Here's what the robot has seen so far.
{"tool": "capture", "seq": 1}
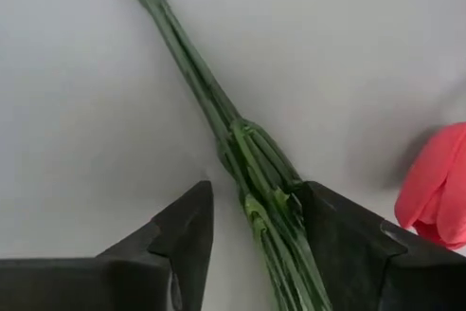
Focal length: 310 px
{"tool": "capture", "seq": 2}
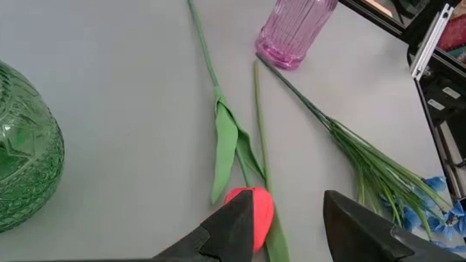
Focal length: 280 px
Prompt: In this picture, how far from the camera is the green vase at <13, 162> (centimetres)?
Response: 10.9 cm

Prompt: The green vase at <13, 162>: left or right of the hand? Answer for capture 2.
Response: Left

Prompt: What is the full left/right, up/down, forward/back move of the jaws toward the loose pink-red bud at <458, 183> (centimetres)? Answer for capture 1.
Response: Right 6.6 cm, up 0.8 cm, back 0.6 cm

